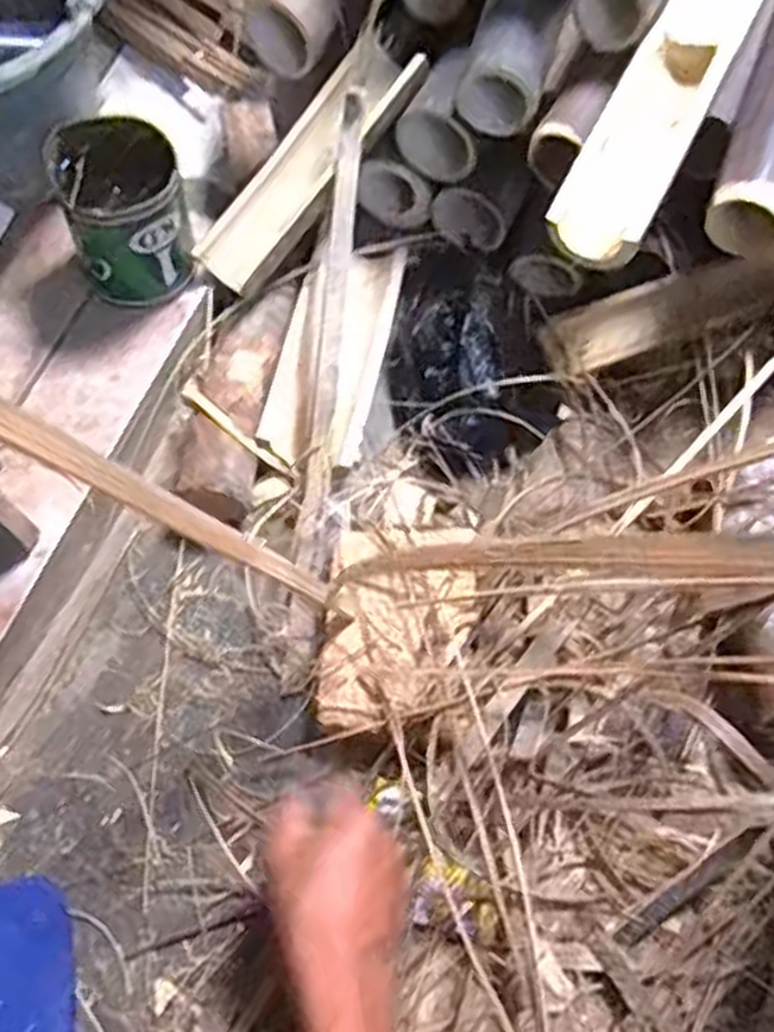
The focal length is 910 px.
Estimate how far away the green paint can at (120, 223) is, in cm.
75.8
